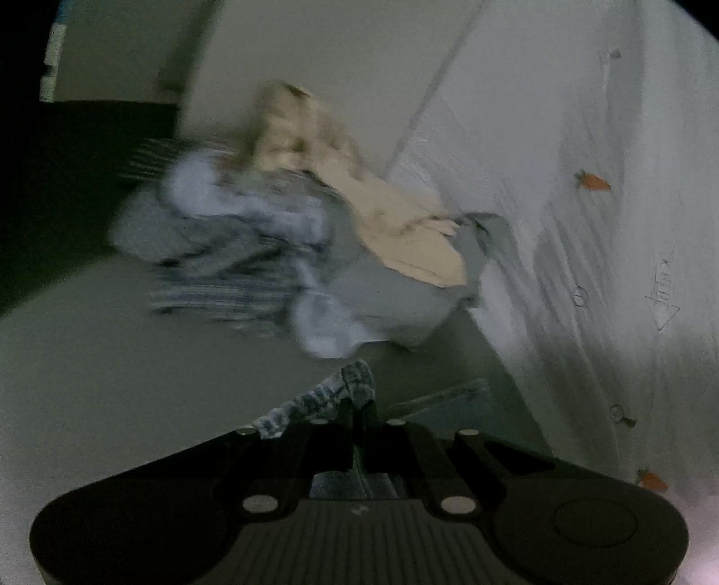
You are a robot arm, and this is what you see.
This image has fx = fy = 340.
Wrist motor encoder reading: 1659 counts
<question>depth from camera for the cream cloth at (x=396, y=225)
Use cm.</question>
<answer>About 44.2 cm.</answer>
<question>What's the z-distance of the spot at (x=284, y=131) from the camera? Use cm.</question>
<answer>About 36.0 cm.</answer>
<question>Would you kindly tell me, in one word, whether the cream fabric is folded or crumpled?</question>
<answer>Crumpled</answer>
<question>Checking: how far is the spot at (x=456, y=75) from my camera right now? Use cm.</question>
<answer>About 47.4 cm.</answer>
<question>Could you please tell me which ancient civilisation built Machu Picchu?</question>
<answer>Machu Picchu was built by the Inca civilisation.</answer>
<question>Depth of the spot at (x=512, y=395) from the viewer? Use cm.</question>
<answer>About 52.0 cm.</answer>
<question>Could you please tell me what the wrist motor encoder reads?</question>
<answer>1659 counts</answer>
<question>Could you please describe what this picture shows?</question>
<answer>A dim view past a dark gripper shows a crumpled pile of grey, bluish, patterned and cream fabric on a plain surface, beside a pale sheet printed with small motifs.</answer>
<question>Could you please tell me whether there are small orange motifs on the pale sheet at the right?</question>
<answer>Yes, the pale sheet has small orange motifs on it.</answer>
